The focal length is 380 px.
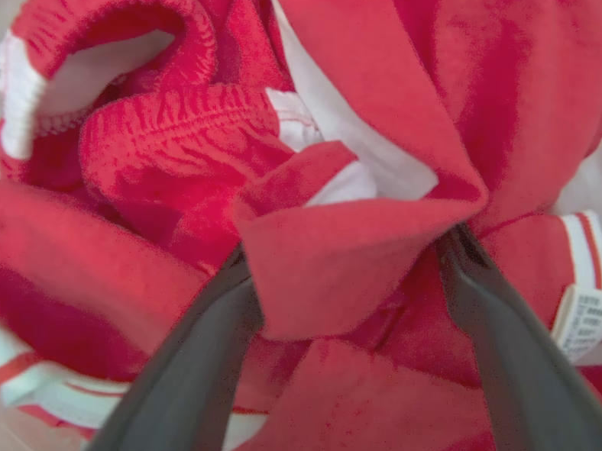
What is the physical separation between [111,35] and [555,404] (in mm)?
123

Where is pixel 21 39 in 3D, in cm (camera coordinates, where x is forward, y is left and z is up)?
(8.7, 6.4, 4.2)

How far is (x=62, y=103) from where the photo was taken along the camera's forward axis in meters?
0.099

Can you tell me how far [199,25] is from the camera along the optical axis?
9.8 cm

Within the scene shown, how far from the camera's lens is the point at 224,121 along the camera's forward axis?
0.098 metres

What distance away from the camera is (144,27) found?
9.9 centimetres

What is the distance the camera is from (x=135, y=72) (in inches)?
4.28

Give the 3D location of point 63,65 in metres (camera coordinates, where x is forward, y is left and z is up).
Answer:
(0.091, 0.056, 0.038)

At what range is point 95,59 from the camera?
9.8 cm

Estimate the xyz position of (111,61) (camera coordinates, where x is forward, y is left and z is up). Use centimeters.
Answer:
(10.1, 5.0, 4.4)

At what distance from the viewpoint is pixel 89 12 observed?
8.7 cm

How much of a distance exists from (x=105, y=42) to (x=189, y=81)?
0.070 feet

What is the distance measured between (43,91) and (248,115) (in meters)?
0.047

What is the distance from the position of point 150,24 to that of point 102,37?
1.2 centimetres

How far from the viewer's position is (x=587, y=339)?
0.086 meters

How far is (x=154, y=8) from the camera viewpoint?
0.309 ft
